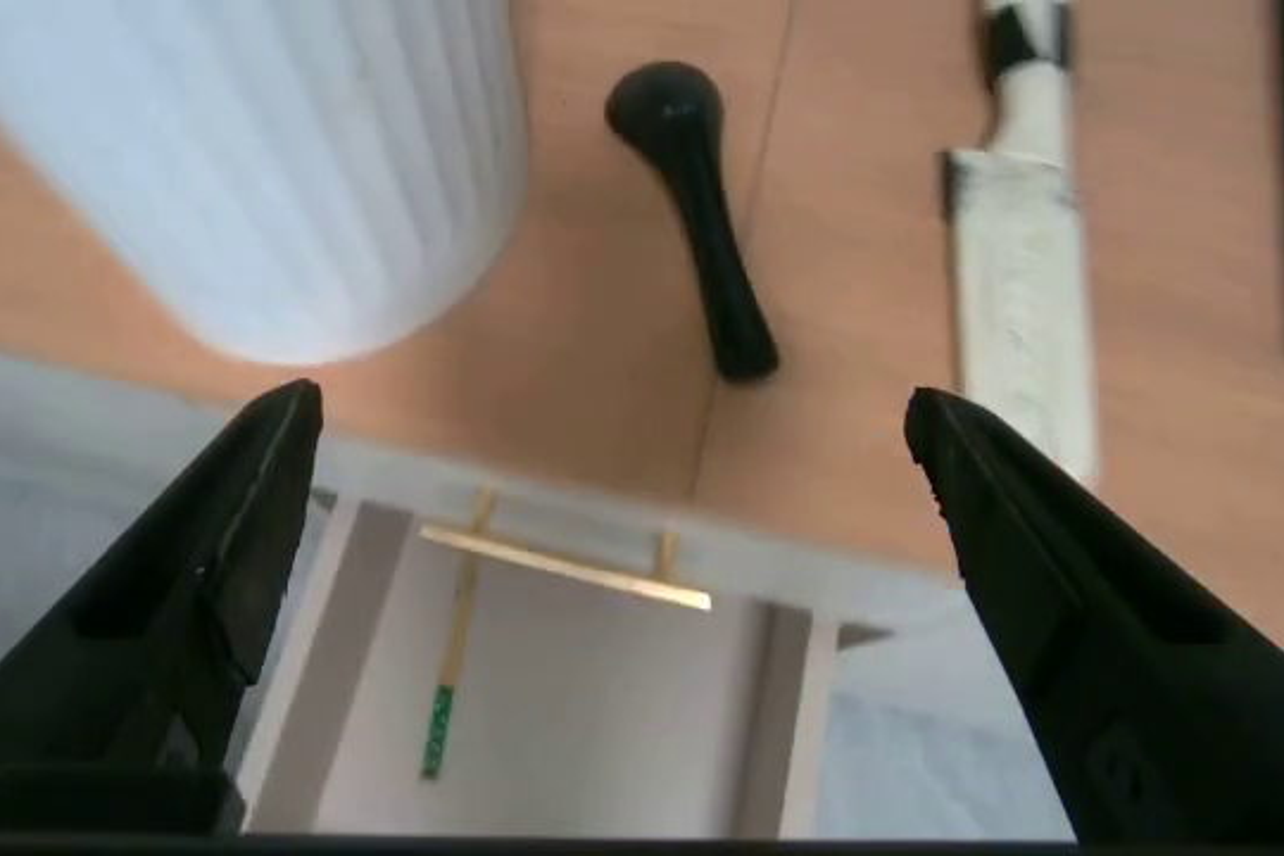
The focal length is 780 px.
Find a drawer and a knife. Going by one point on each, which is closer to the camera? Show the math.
Drawer: pixel (638, 714), depth ≈ 63.6 cm
Knife: pixel (1011, 203), depth ≈ 30.6 cm
Compare the depths: 30.6 < 63.6
Answer: knife
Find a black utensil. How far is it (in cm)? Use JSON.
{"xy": [664, 98], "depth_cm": 31.9}
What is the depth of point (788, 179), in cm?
33.4
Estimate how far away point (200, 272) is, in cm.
22.9
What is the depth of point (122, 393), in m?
0.315
